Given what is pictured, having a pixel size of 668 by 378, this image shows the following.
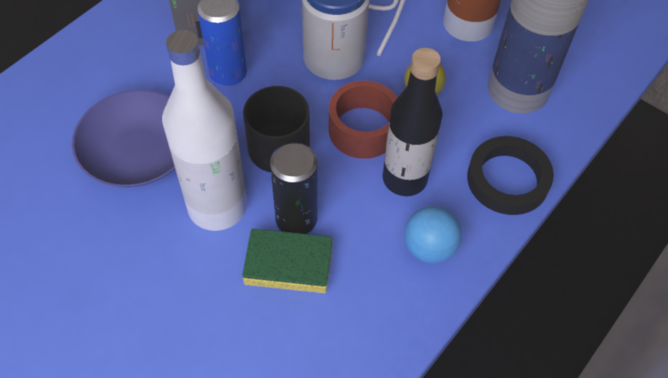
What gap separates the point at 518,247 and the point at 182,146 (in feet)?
1.418

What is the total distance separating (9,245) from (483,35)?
711 mm

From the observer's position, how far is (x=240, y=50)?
1.039 meters

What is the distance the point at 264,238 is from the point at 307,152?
13.1cm

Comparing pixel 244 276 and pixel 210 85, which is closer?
pixel 210 85

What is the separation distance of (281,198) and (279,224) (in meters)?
0.073

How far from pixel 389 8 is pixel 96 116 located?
460 millimetres

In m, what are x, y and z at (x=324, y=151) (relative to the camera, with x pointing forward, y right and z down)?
(1.029, -0.013, -0.050)

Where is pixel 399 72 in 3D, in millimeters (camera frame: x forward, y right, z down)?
(1105, 94, -168)

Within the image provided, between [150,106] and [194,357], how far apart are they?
356mm

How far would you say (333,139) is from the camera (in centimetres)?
102.7

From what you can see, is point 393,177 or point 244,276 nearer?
point 244,276

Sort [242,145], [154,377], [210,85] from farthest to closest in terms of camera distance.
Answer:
[242,145], [154,377], [210,85]

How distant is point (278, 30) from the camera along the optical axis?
3.752ft

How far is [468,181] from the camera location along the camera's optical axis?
1004 millimetres

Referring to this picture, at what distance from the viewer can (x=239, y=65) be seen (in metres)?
1.058

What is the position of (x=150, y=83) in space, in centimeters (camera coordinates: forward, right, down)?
(108.6, -25.8, -14.9)

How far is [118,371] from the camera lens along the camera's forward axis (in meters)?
0.865

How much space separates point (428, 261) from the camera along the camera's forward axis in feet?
2.988

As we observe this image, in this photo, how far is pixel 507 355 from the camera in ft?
6.033

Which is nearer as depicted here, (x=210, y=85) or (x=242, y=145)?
(x=210, y=85)

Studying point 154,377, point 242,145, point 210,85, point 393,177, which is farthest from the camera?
point 242,145

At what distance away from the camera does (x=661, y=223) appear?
2040 mm
